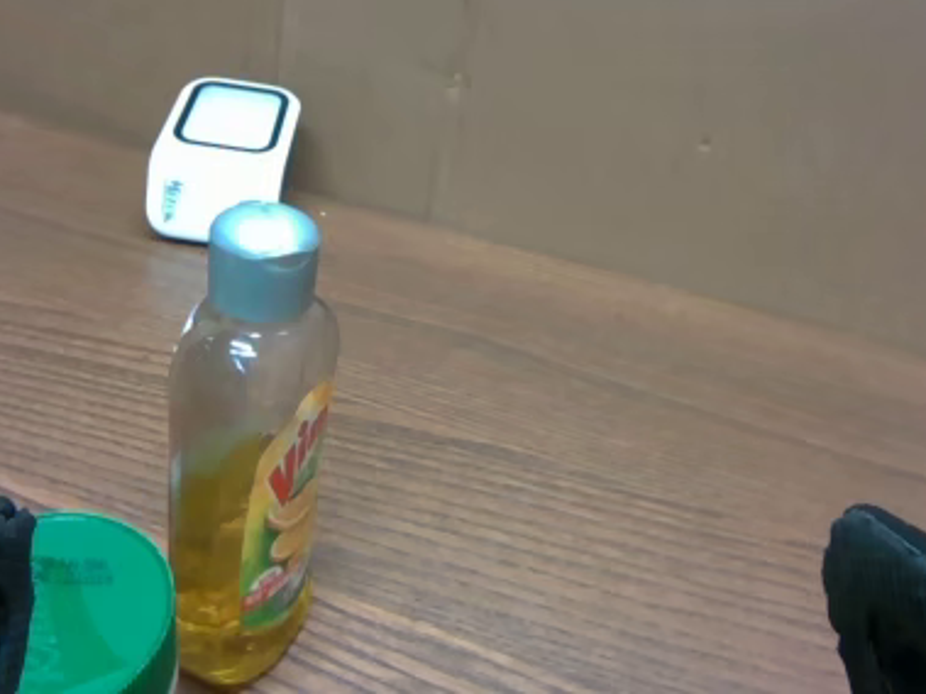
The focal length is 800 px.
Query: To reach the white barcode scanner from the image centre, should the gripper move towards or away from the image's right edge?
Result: Away from
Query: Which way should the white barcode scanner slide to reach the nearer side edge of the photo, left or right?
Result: Left
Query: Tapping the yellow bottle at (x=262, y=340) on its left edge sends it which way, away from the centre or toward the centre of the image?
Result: Toward the centre
